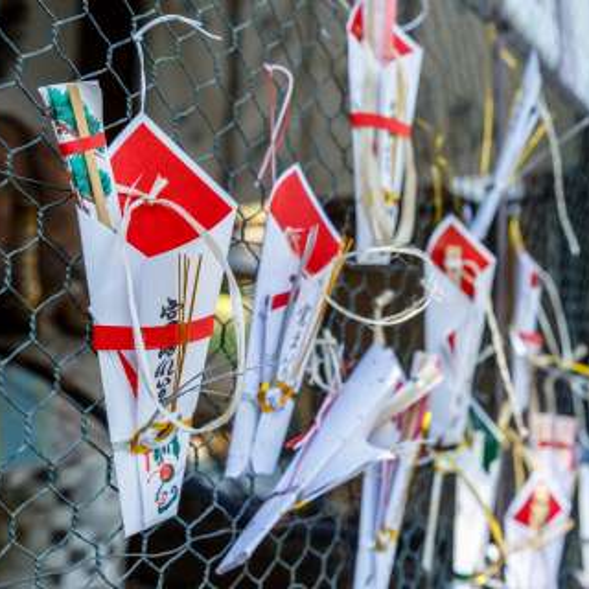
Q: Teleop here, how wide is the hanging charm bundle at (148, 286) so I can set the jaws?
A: 2.2 inches.
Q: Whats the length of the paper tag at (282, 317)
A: 5.3 inches.
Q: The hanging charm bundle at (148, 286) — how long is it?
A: 7.0 inches.
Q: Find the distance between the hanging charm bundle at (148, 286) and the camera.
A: 16.1 inches.
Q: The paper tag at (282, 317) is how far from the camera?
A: 19.0 inches.
